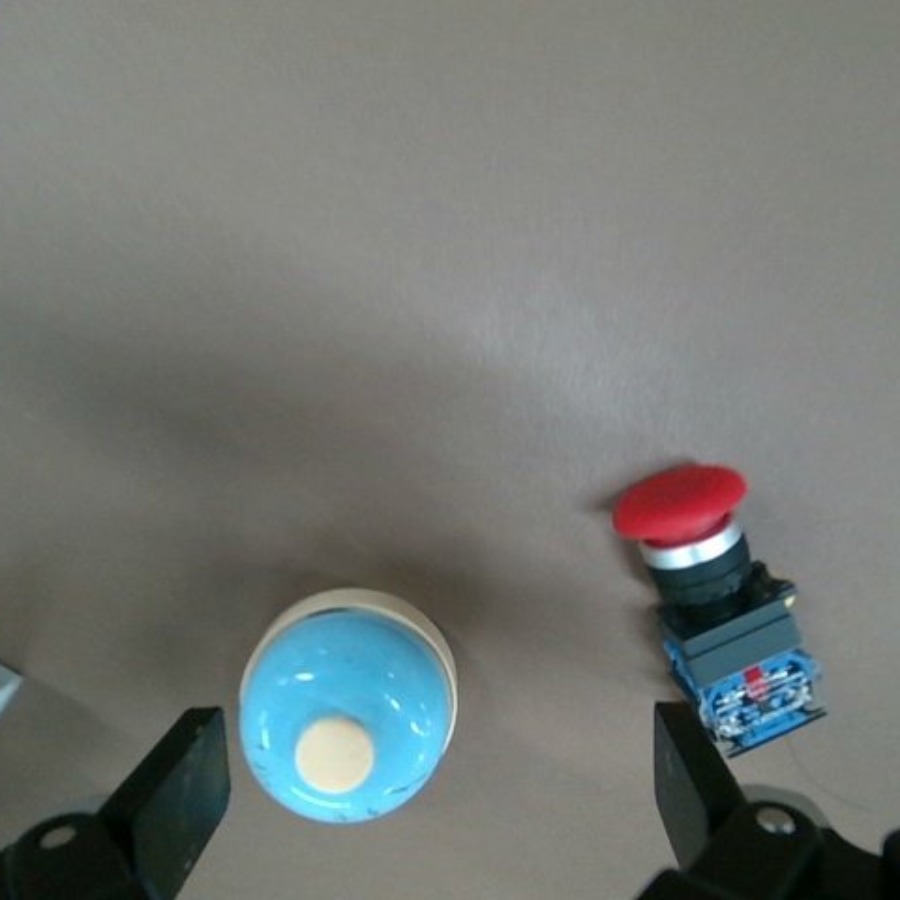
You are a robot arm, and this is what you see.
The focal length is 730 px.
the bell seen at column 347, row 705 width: 6.0cm
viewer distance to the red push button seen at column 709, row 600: 19.7cm
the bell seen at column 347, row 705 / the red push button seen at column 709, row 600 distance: 10.0cm
